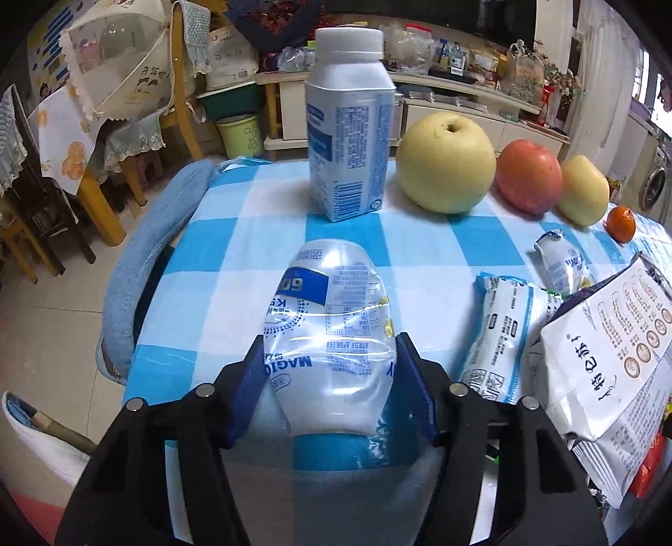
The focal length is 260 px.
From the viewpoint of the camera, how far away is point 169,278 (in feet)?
0.515

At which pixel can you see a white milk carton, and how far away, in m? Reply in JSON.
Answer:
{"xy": [348, 126], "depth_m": 0.130}

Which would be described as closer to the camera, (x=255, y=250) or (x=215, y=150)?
(x=255, y=250)

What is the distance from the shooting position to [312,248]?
126mm

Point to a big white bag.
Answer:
[609,357]

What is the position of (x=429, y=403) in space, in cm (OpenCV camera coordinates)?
(2.9, 3.9, 6.6)

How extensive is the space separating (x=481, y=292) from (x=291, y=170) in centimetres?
20.2

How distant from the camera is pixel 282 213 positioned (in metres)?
0.195

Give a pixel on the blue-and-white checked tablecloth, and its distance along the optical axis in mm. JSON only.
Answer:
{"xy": [420, 252], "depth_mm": 166}

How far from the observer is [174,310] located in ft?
0.460

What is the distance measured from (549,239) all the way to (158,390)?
0.922 ft

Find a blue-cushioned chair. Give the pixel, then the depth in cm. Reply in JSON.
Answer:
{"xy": [138, 269], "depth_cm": 15.3}

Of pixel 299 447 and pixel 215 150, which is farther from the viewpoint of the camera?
pixel 215 150

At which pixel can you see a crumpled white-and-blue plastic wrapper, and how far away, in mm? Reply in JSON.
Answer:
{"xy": [329, 319], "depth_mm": 108}

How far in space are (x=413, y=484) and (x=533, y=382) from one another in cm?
6.8

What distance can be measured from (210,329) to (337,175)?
0.121 meters

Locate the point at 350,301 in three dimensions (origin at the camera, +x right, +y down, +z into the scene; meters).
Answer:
(0.008, 0.012, 0.112)

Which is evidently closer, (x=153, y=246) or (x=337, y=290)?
(x=337, y=290)

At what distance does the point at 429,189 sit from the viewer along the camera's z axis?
0.170 m

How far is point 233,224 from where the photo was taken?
0.621 feet

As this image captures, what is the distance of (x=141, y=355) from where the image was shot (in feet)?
0.392

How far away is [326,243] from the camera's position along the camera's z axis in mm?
124
